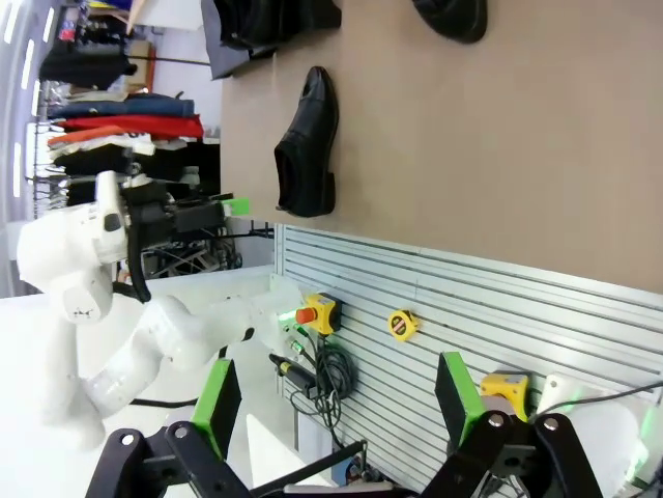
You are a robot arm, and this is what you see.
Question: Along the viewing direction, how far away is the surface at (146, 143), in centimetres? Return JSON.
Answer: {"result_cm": 161.1}

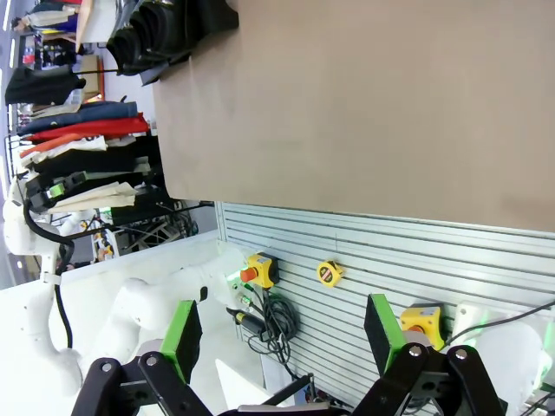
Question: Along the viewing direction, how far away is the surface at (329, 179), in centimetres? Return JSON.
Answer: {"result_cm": 50.4}

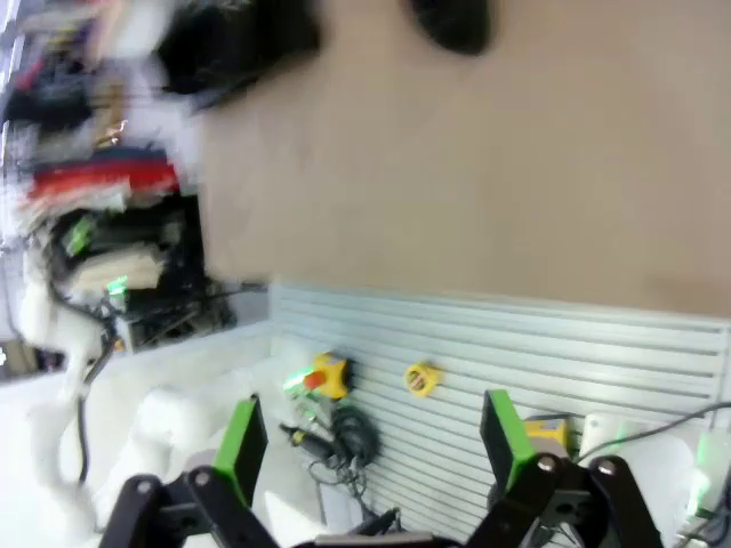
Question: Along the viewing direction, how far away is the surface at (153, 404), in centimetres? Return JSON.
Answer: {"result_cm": 72.7}

